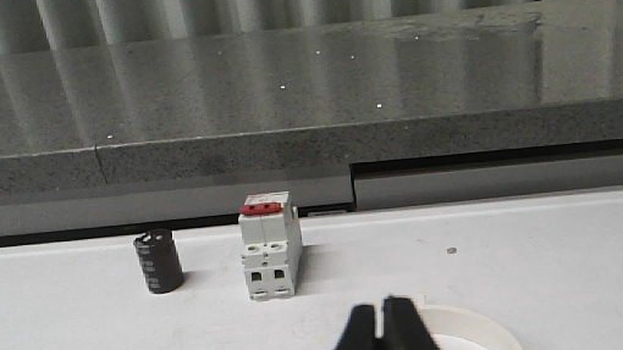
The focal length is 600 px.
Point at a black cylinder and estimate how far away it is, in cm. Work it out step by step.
Position in the image: (159, 261)
Endpoints: (150, 231), (168, 291)
Apparent size = √((168 − 150)² + (291 − 231)²) = 63 px
Actual size ≈ 5.3 cm
Distance = focal length × actual size / apparent size = 600 × 5.3 / 63 = 50.5 cm
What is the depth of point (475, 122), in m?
0.546
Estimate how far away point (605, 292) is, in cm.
44.3
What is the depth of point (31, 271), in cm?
55.7
